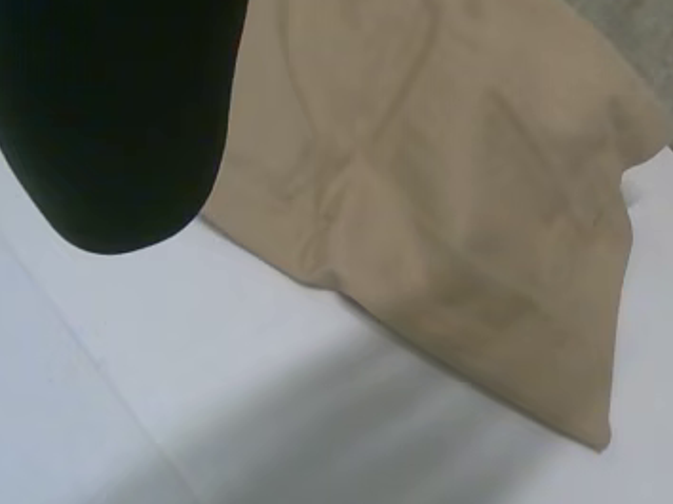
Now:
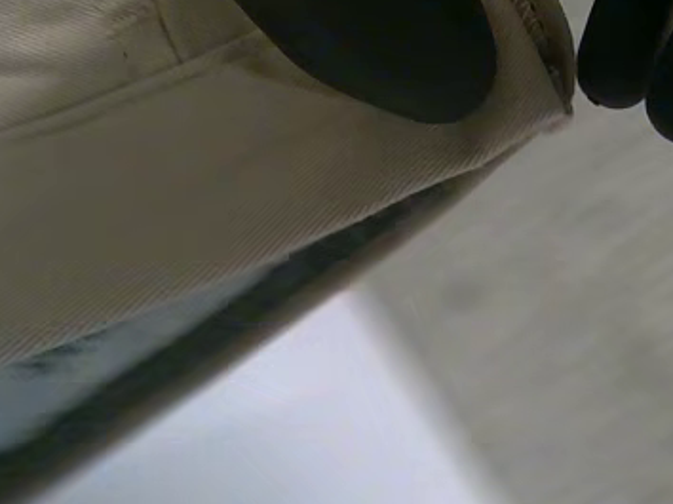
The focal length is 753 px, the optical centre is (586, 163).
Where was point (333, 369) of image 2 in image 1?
[670, 199]
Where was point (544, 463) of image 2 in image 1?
out of view
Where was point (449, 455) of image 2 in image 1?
out of view
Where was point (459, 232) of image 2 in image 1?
out of view
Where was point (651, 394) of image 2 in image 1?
out of view
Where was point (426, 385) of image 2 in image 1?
out of view
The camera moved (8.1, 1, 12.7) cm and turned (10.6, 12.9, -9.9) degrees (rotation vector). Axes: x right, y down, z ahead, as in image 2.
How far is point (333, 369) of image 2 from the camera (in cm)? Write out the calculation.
Match in image 1: (670, 199)
Lens distortion: small
Corrected for the turn = (670, 199) rotated by (-10.6, -12.9, 9.9) degrees = (480, 341)
Disparity in x = 480 - 333 = 147 px
Pixels from centre = 480 - 586 = -106 px
Depth = (focal length * move right - pixels from centre * move ahead) / disparity = (753 * 8.1 - (-106) * 12.7) / 147 = (6099.3 - (-1346.2)) / 147 = 7445.5 / 147 = 50.6 cm
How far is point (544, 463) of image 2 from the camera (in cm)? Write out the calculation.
Match in image 1: out of view, so can't triangulate
Estimated depth ≈ 55.3 cm
